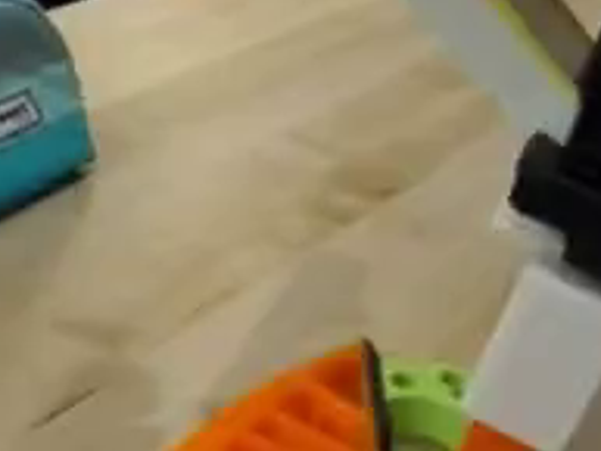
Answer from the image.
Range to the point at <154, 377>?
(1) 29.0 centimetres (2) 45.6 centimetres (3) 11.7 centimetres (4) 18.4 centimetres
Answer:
(2)
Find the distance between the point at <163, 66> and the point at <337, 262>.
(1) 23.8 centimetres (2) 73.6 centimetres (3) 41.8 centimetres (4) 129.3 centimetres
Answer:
(1)
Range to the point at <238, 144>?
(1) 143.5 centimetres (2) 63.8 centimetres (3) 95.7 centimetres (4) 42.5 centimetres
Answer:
(2)
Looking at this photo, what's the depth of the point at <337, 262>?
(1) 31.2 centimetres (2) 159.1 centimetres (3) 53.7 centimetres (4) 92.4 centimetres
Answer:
(3)
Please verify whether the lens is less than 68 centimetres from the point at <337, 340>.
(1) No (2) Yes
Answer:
(2)
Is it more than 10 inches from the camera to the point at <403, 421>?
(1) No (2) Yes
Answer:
(2)
